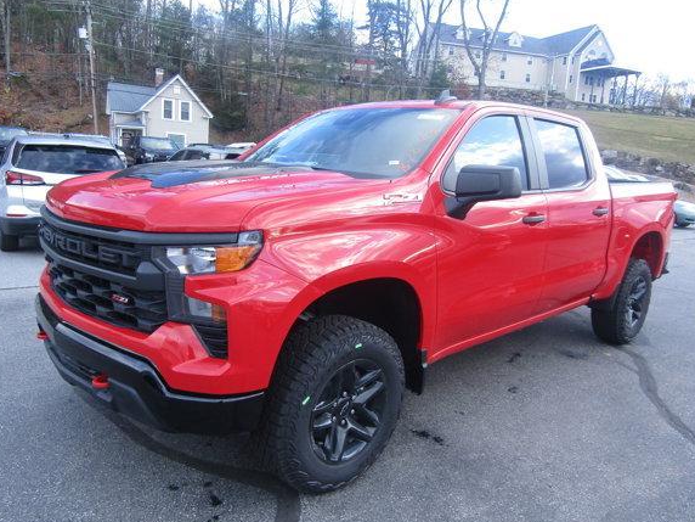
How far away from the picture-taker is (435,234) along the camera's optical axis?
3.00 m

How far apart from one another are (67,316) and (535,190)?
2.86m

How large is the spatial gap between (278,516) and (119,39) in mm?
55743

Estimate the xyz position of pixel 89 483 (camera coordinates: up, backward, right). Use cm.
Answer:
(-106, -277, -123)

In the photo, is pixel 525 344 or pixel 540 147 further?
pixel 525 344

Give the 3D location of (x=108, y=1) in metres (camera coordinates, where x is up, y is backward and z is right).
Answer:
(21.29, -48.09, -19.65)

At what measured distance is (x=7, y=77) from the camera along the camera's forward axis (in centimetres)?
4472

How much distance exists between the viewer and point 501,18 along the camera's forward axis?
37.0 m

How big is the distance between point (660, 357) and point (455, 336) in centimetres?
280

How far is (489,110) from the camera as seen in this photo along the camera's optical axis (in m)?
3.60

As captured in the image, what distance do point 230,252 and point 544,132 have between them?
2.76 meters

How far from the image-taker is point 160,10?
51.6 meters

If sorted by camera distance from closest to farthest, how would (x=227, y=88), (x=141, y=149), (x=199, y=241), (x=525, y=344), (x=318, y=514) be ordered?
(x=199, y=241) → (x=318, y=514) → (x=525, y=344) → (x=141, y=149) → (x=227, y=88)

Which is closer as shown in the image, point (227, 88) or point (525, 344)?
point (525, 344)

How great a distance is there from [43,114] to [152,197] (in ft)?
149

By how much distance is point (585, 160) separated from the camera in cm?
451

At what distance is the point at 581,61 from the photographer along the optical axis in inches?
3094

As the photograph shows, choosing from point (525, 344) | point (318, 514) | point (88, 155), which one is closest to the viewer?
point (318, 514)

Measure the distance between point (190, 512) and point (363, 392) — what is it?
96 centimetres

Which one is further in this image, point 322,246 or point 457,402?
point 457,402

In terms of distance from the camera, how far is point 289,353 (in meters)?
2.56

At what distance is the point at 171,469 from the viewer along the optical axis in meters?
2.94

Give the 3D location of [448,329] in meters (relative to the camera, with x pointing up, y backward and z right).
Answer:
(-0.38, -3.26, 0.56)
